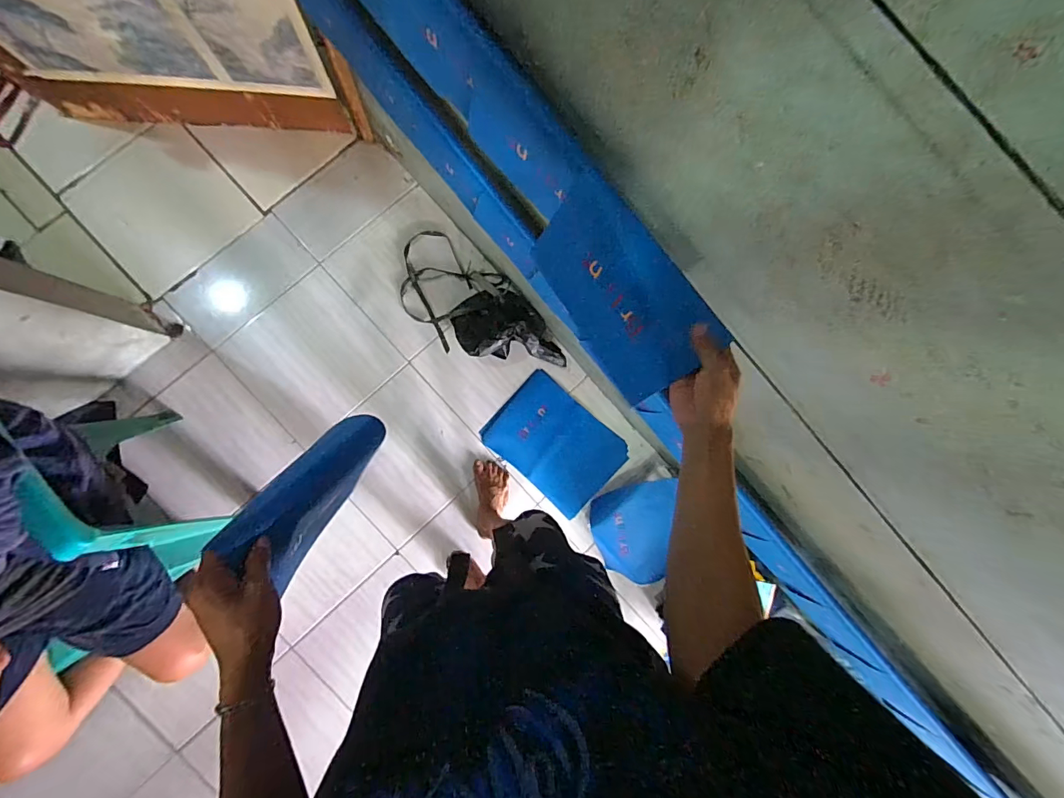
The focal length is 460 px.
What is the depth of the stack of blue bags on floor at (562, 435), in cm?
146.0
